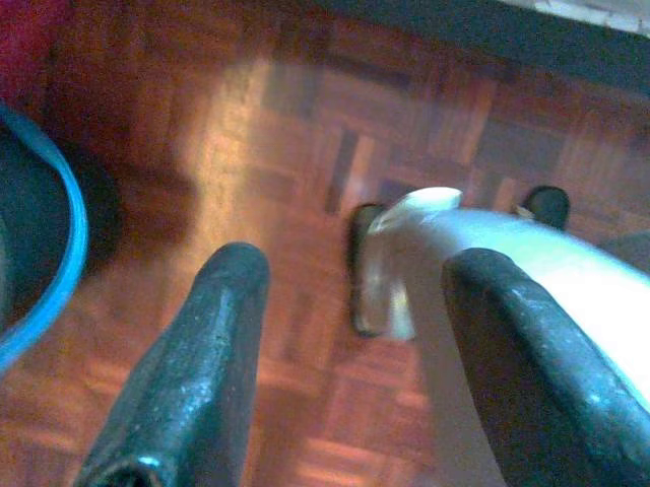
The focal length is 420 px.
Query: How far is pixel (427, 176) from where the picture was taken, in mm?
Result: Estimated at 621 millimeters.
Query: Distance of pixel (99, 341) from the lens, in mm?
Result: It's roughly 664 millimeters from the lens.
Query: In three-dimensional space, how far apart are pixel (427, 176) and pixel (370, 342), in mm?
Result: That's roughly 284 millimeters.
Query: Please report the distance between the lens and pixel (301, 367). Report lengths in mm.
Result: About 685 millimeters from the camera.
Query: Let me know whether pixel (623, 135) is farther from the camera than 300 millimeters.
Result: yes
Query: Estimate how far from the lens pixel (411, 464) is. Report lengths in mm.
Result: It's 719 millimeters away.
Query: How far away does pixel (370, 342) sit from the point where this was shot, in mm?
Result: Its depth is about 673 millimeters.
